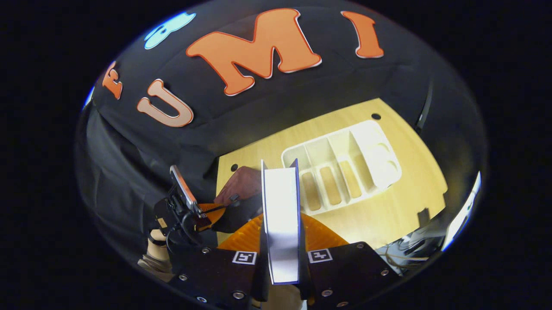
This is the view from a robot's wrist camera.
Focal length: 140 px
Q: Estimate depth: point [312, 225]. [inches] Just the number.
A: 4.3
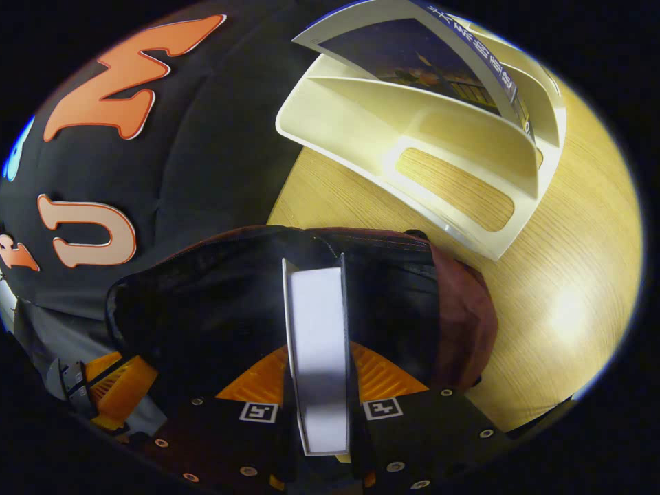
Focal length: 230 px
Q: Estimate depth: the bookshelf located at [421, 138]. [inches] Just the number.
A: 10.5
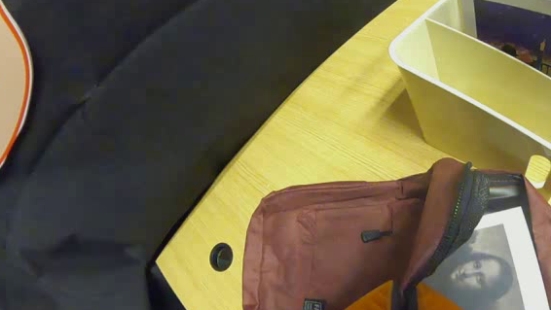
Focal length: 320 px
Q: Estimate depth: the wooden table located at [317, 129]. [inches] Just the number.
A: 20.1
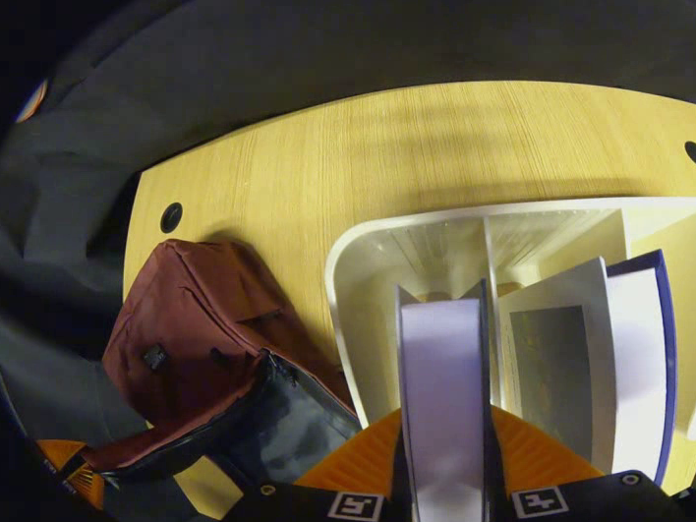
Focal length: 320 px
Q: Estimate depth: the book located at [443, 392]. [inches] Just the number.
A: 3.6
